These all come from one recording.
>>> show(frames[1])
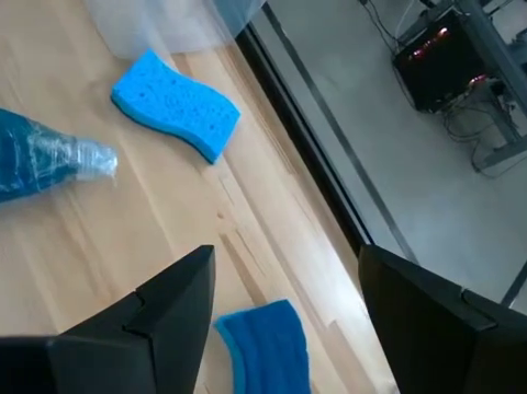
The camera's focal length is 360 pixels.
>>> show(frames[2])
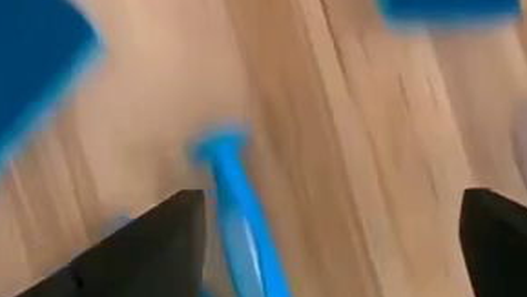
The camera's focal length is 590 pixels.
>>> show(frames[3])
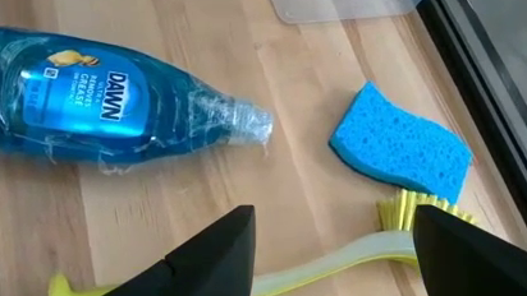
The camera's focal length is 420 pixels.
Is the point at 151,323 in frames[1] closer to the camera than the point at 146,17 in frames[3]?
yes
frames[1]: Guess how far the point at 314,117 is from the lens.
194.4 cm
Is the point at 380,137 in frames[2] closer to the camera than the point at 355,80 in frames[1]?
yes
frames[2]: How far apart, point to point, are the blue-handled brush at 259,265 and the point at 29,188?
10.5 cm
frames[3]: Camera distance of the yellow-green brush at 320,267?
24.8 cm
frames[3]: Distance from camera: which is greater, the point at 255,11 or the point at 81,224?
the point at 255,11
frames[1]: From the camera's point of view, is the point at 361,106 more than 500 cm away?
no
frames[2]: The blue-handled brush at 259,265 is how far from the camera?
26.3 cm
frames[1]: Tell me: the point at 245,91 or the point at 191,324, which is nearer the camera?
the point at 191,324
